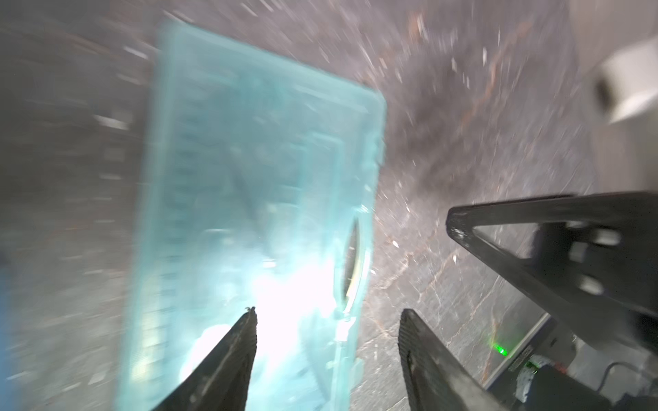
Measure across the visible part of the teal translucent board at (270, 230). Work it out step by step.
True span ≈ 16.8 cm
Opposite edges: (140, 215), (372, 242)
Apparent span = sqrt((372 - 140)^2 + (242 - 215)^2) = 234 px
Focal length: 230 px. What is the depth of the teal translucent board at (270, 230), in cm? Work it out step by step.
Distance from the camera = focal length * true span / apparent span = 230 * 16.8 / 234 = 16.5 cm
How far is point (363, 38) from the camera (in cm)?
19.1
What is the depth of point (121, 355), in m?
0.141
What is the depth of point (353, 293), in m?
0.198
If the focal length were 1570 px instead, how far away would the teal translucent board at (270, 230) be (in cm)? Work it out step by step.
Distance from the camera = focal length * true span / apparent span = 1570 * 16.8 / 234 = 112.7 cm
